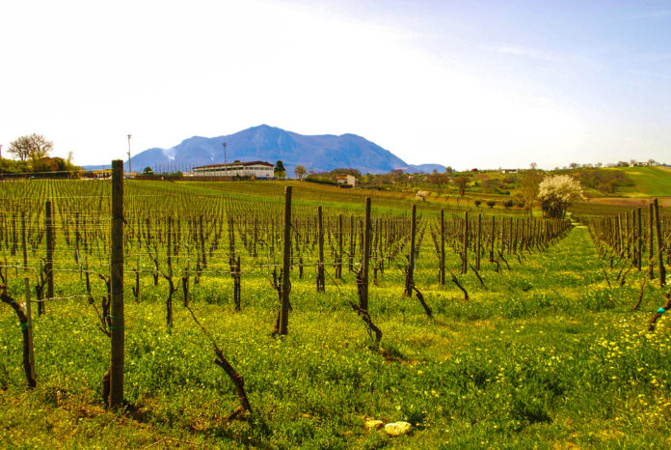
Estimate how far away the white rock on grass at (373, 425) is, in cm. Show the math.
Endpoints: (364, 424), (384, 424)
Actual span ≈ 25.7 cm
Span in the image = 384 − 364 = 20 px
Focal length ≈ 420 px
Distance from the camera = focal length × actual span / span in the image = 420 × 25.7 / 20 = 539.7 cm
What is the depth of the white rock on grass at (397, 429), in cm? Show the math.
Endpoints: (383, 430), (412, 426)
Actual span ≈ 35.4 cm
Span in the image = √((412 − 383)² + (430 − 426)²) = 29 px
Distance from the camera = focal length × actual span / span in the image = 420 × 35.4 / 29 = 512.7 cm
